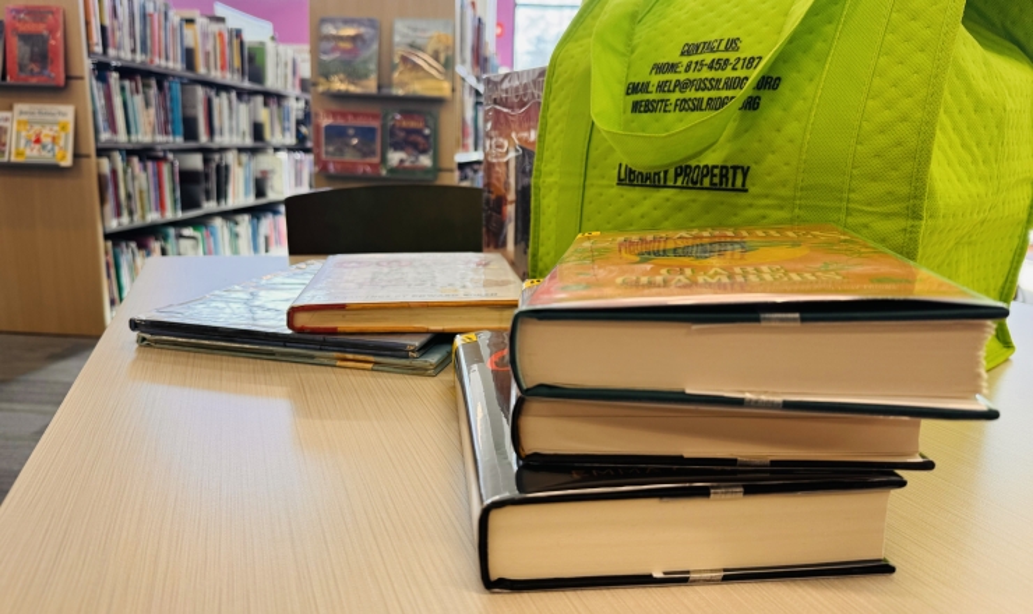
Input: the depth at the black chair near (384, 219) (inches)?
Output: 76.3
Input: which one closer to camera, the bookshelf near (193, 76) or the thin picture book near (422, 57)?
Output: thin picture book
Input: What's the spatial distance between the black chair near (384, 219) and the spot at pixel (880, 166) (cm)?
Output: 125.0
